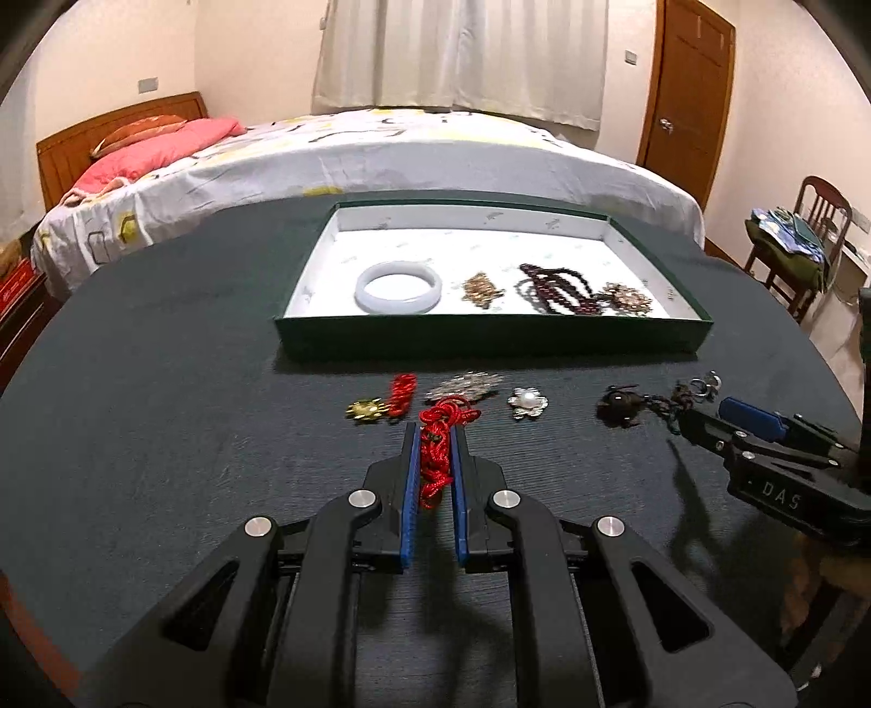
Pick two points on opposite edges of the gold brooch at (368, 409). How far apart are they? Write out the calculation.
Real span ~ 2.3 cm
Endpoints: (346, 412), (388, 408)
Span in the image = sqrt((388 - 346)**2 + (412 - 408)**2) = 42 px
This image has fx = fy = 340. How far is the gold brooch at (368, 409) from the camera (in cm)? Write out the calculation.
Depth = focal length * real span / span in the image = 340 * 2.3 / 42 = 18.6 cm
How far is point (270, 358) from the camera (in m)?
0.205
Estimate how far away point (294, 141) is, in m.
0.641
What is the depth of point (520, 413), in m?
0.180
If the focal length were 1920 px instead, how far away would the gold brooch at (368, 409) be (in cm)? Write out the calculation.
Depth = focal length * real span / span in the image = 1920 * 2.3 / 42 = 105.1 cm
